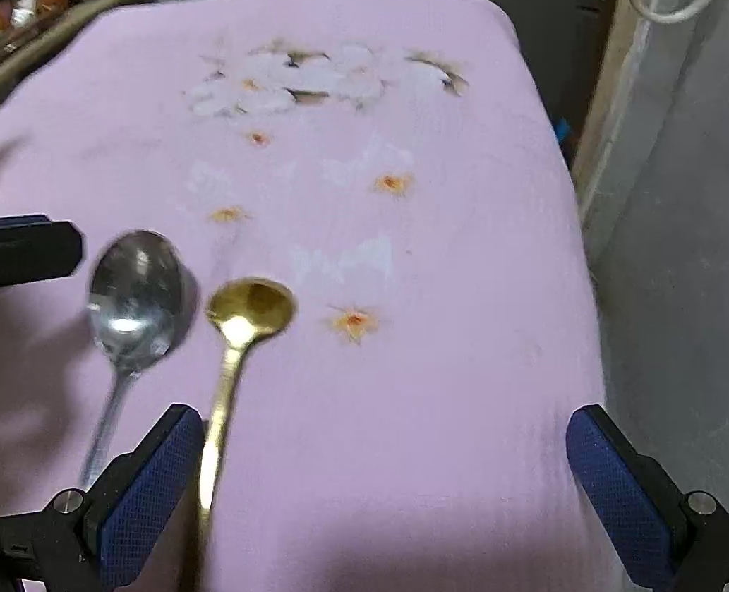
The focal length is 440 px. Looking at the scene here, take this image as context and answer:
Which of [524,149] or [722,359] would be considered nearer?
[524,149]

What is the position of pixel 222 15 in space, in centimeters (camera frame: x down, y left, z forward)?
(-27.9, 14.5, 35.1)

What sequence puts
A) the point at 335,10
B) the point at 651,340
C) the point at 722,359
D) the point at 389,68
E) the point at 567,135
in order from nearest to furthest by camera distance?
the point at 389,68 → the point at 335,10 → the point at 722,359 → the point at 651,340 → the point at 567,135

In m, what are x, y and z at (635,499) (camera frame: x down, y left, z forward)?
(0.042, -0.054, 0.068)

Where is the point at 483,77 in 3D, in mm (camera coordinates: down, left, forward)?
(-140, -76, 247)

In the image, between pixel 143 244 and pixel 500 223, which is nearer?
pixel 143 244

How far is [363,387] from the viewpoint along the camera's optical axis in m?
0.120

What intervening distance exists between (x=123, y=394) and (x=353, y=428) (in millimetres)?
73

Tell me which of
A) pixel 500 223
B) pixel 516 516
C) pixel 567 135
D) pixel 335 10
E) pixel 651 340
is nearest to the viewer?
pixel 516 516

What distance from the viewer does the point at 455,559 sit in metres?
0.090

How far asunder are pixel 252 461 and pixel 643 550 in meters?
0.096

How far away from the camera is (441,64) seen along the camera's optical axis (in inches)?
10.18

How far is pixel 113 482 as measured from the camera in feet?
0.241

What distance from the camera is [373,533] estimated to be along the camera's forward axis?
0.095 metres

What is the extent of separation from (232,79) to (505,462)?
0.910 feet

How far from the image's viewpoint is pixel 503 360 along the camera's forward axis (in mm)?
125

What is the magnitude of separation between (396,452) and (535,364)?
5.1 cm

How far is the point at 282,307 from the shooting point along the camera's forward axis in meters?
0.136

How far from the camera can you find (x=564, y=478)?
10.3cm

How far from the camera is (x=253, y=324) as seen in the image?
0.132 metres

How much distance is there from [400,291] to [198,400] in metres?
0.071

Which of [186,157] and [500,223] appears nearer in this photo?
[500,223]

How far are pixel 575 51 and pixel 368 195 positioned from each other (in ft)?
3.871
